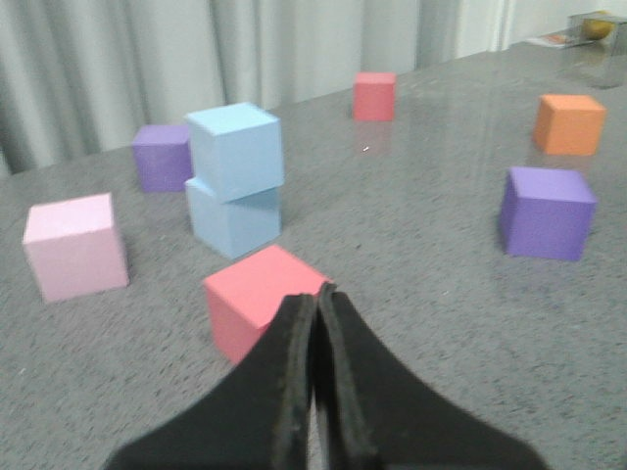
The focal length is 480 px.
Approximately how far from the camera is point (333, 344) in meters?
0.09

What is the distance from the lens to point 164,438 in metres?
0.06

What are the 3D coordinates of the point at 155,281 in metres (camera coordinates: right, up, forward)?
(-0.134, -0.057, 0.405)

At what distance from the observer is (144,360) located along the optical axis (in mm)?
331

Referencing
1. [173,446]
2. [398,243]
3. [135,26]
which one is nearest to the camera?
[173,446]

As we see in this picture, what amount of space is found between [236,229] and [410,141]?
13.52 inches

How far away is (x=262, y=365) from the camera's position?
0.08 m

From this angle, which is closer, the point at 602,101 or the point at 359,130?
the point at 359,130

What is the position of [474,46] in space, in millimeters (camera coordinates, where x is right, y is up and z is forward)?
(379, 394, 1143)

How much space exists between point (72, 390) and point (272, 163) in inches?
8.65

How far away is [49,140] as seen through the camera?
62.2cm

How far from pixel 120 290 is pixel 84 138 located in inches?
14.40

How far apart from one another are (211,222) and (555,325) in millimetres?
289

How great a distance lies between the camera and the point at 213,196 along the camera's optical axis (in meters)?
0.41

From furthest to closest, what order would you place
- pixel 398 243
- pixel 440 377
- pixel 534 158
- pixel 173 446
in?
pixel 534 158, pixel 398 243, pixel 440 377, pixel 173 446

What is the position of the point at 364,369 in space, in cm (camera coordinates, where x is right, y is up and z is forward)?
(0.8, -2.6, 8.0)

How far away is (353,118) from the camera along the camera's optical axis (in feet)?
2.48

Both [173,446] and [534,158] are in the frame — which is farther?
[534,158]

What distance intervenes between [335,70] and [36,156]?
0.52m

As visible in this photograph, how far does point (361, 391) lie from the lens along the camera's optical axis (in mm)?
73

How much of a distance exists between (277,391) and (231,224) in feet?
1.13

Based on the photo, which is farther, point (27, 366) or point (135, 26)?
point (135, 26)

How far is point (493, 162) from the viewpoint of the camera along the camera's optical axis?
60.5cm
